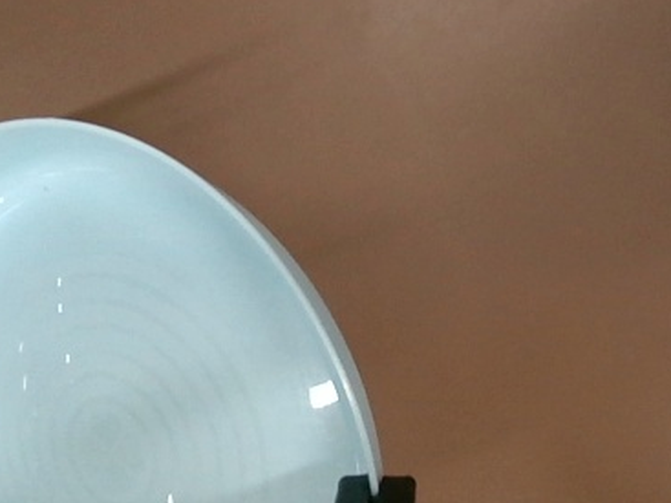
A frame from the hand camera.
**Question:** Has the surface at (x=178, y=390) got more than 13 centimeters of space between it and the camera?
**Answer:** Yes.

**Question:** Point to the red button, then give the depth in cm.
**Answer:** Not in this picture.

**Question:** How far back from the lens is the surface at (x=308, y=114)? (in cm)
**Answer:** 55.8 centimeters.

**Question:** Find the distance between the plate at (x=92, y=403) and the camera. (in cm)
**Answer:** 19.6 centimeters.

